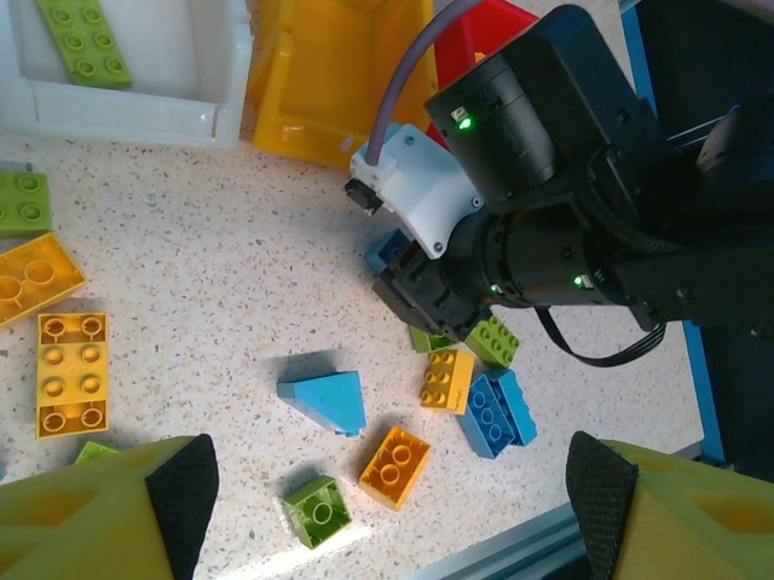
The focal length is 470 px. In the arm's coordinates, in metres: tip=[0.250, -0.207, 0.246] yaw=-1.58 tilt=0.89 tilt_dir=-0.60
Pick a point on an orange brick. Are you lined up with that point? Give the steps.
Orange brick: at (394, 465)
Spot straight below the gripper: (173, 417)
Gap right in the image: about 0.147 m
Gap up in the image: about -0.034 m
Image right, in the arm's axes = (cos(yaw), sin(yaw)) = (cos(-1.58), sin(-1.58)) = (-0.009, -1.000)
Image up, in the arm's axes = (-sin(yaw), cos(yaw)) = (1.000, -0.009)
Move = gap right * image right + gap up * image up = 0.147 * (-0.009, -1.000) + (-0.034) * (1.000, -0.009) = (-0.035, -0.147) m
Target = tip + move = (0.250, -0.207) + (-0.035, -0.147) = (0.215, -0.354) m
Distance to move = sqrt((-0.035)^2 + (-0.147)^2) = 0.151 m
Lined up (within 0.02 m)? 0.151 >= 0.02, so no
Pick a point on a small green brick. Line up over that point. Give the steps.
Small green brick: at (317, 510)
Spot straight below the gripper: (173, 417)
Gap right in the image: about 0.091 m
Gap up in the image: about -0.059 m
Image right, in the arm's axes = (cos(yaw), sin(yaw)) = (cos(-1.58), sin(-1.58)) = (-0.009, -1.000)
Image up, in the arm's axes = (-sin(yaw), cos(yaw)) = (1.000, -0.009)
Move = gap right * image right + gap up * image up = 0.091 * (-0.009, -1.000) + (-0.059) * (1.000, -0.009) = (-0.060, -0.090) m
Target = tip + move = (0.250, -0.207) + (-0.060, -0.090) = (0.190, -0.297) m
Distance to move = sqrt((-0.060)^2 + (-0.090)^2) = 0.108 m
Lined up before moving (within 0.02 m)? 0.108 >= 0.02, so no
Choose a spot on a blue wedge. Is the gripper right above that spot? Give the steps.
Blue wedge: at (324, 401)
Spot straight below the gripper: (173, 417)
Gap right in the image: about 0.085 m
Gap up in the image: about 0.011 m
Image right, in the arm's axes = (cos(yaw), sin(yaw)) = (cos(-1.58), sin(-1.58)) = (-0.009, -1.000)
Image up, in the arm's axes = (-sin(yaw), cos(yaw)) = (1.000, -0.009)
Move = gap right * image right + gap up * image up = 0.085 * (-0.009, -1.000) + 0.011 * (1.000, -0.009) = (0.010, -0.085) m
Target = tip + move = (0.250, -0.207) + (0.010, -0.085) = (0.260, -0.292) m
Distance to move = sqrt(0.010^2 + (-0.085)^2) = 0.086 m
Lined up (within 0.02 m)? 0.086 >= 0.02, so no
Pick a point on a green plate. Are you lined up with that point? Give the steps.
Green plate: at (86, 44)
Spot straight below the gripper: (173, 417)
Gap right in the image: about -0.075 m
Gap up in the image: about 0.219 m
Image right, in the arm's axes = (cos(yaw), sin(yaw)) = (cos(-1.58), sin(-1.58)) = (-0.009, -1.000)
Image up, in the arm's axes = (-sin(yaw), cos(yaw)) = (1.000, -0.009)
Move = gap right * image right + gap up * image up = -0.075 * (-0.009, -1.000) + 0.219 * (1.000, -0.009) = (0.220, 0.073) m
Target = tip + move = (0.250, -0.207) + (0.220, 0.073) = (0.470, -0.134) m
Distance to move = sqrt(0.220^2 + 0.073^2) = 0.232 m
Lined up (within 0.02 m)? 0.232 >= 0.02, so no
